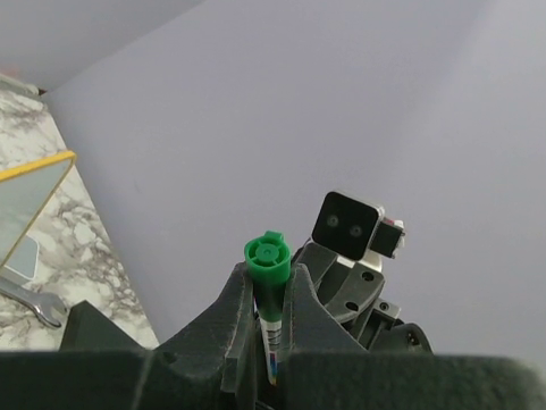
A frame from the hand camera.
How far does the spot at (92, 320) lie from the point of view of this shot (centimetres)?
62.5 centimeters
Measure how far the spot at (427, 290) and the spot at (92, 320) are from each other. (Unit: centimetres)
53.2 centimeters
What's the distance to the spot at (344, 91) from the camera position (centimetres)?
79.1 centimeters
Between the spot at (359, 223) and the spot at (187, 232), which is further from where the shot was taken?
The spot at (187, 232)
